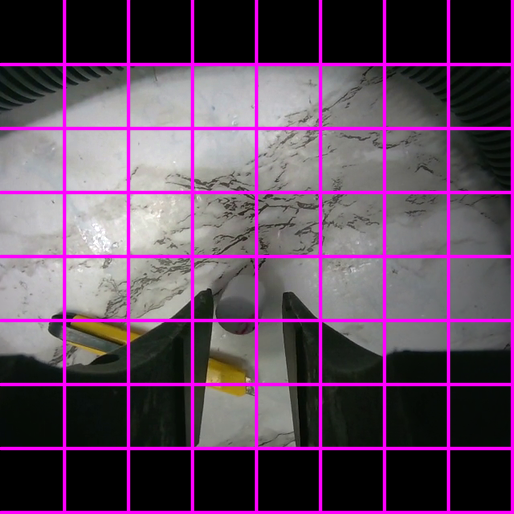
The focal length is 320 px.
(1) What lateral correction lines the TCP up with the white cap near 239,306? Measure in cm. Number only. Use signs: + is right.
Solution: -0.3
